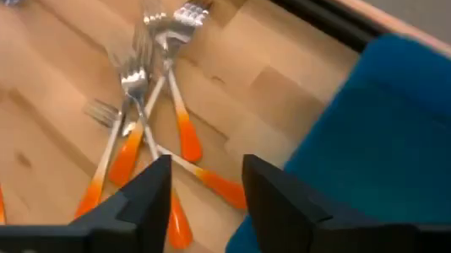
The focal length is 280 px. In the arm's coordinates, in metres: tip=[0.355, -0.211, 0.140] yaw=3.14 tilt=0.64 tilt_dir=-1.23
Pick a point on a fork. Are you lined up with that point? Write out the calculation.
Fork: at (229, 190)
Spot straight below the gripper: (238, 181)
Gap right in the image ≈ -0.008 m
Gap up in the image ≈ -0.008 m
Image right, in the arm's axes = (cos(yaw), sin(yaw)) = (cos(3.14), sin(3.14)) = (-1.000, 0.002)
Image up, in the arm's axes = (-sin(yaw), cos(yaw)) = (-0.002, -1.000)
Move = gap right · image right + gap up · image up = -0.008 · (-1.000, 0.002) + (-0.008) · (-0.002, -1.000) = (0.008, 0.008) m
Target = tip + move = (0.355, -0.211) + (0.008, 0.008) = (0.363, -0.203) m
Distance to move = √(0.008² + 0.008²) = 0.011 m
Lined up (within 0.02 m)? 0.011 < 0.02, so yes
